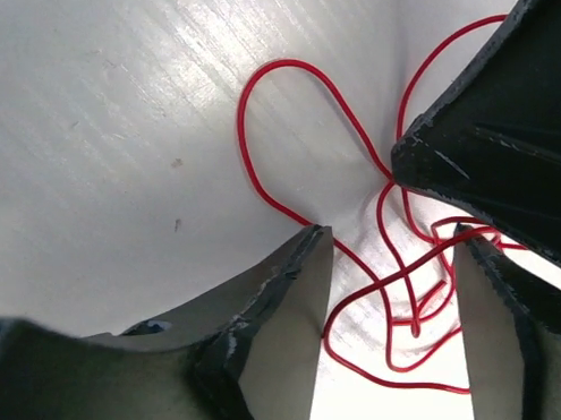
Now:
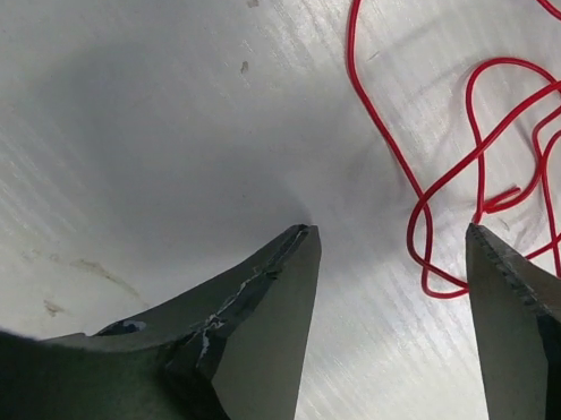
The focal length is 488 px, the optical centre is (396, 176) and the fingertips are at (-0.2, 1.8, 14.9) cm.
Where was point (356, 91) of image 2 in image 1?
[272, 205]
